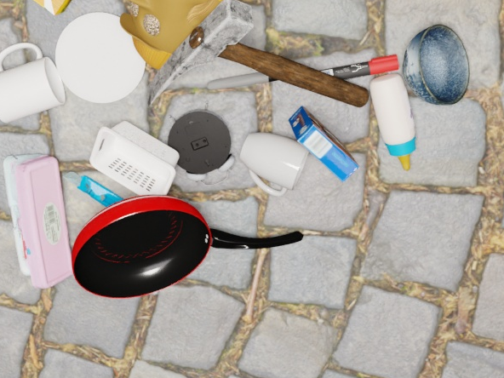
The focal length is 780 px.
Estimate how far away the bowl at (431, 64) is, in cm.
111.3
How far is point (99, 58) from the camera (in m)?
1.158
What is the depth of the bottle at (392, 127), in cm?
114.7
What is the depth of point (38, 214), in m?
1.166
